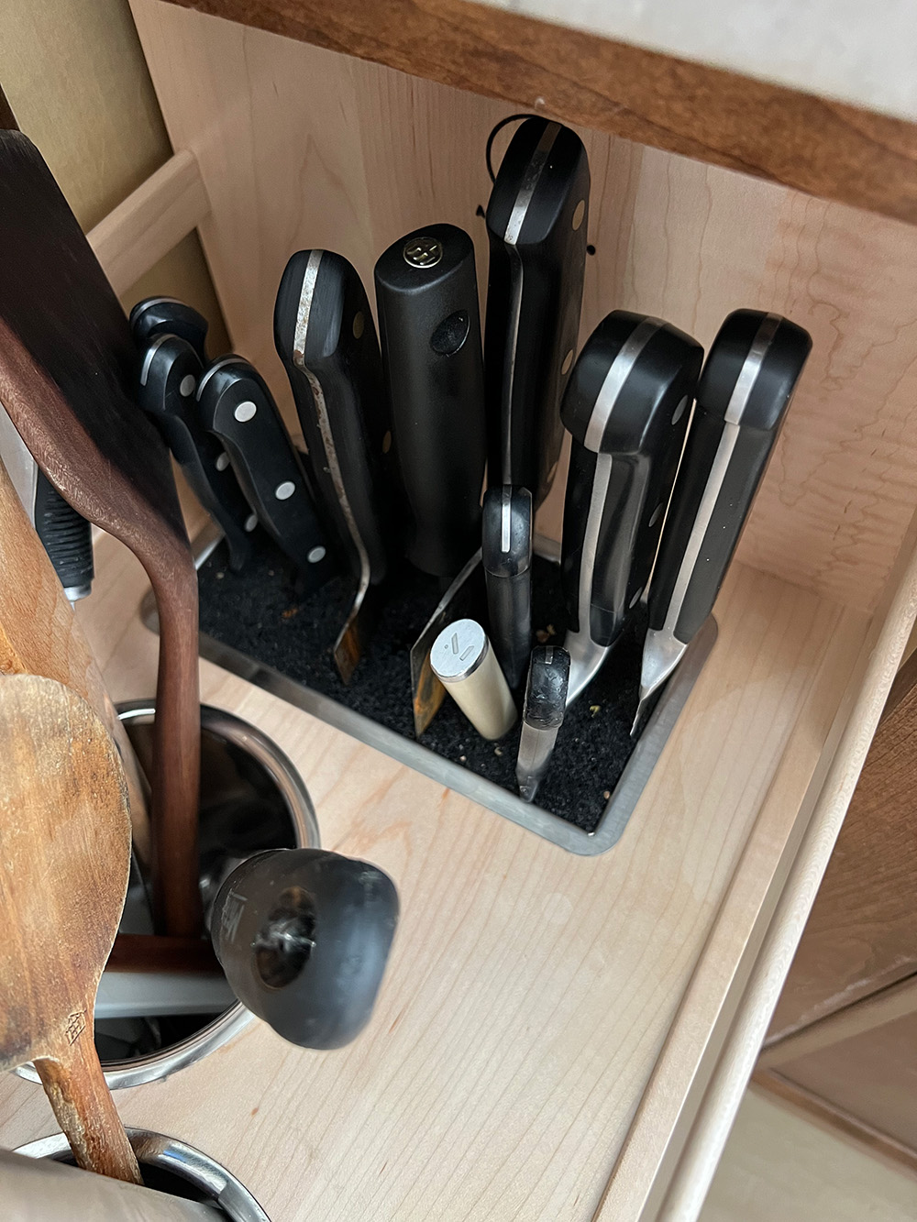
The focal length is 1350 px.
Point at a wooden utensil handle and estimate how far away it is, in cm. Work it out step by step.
Location: (178, 748)
Edges: (178, 546), (178, 935)
Apparent span = 935 − 546 = 389 px
Actual span ≈ 13.7 cm
Depth = focal length × actual span ÷ apparent span = 1350 × 13.7 ÷ 389 = 47.5 cm
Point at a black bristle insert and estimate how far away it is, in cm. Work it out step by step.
Location: (387, 672)
Edges: (200, 580), (633, 749)
Apparent span = √((633 − 200)² + (749 − 580)²) = 465 px
Actual span ≈ 18.6 cm
Depth = focal length × actual span ÷ apparent span = 1350 × 18.6 ÷ 465 = 54.0 cm
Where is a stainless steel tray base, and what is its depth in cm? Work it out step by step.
Location: (458, 773)
Edges: (146, 621), (645, 777)
Apparent span = √((645 − 146)² + (777 − 621)²) = 523 px
Actual span ≈ 20.0 cm
Depth = focal length × actual span ÷ apparent span = 1350 × 20.0 ÷ 523 = 51.6 cm
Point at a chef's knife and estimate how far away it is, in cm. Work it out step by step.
Location: (340, 419)
Edges: (314, 250), (348, 679)
Apparent span = √((348 − 314)² + (679 − 250)²) = 430 px
Actual span ≈ 14.2 cm
Depth = focal length × actual span ÷ apparent span = 1350 × 14.2 ÷ 430 = 44.6 cm
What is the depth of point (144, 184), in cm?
53.1
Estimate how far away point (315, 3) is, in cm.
34.1
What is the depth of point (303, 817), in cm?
50.5
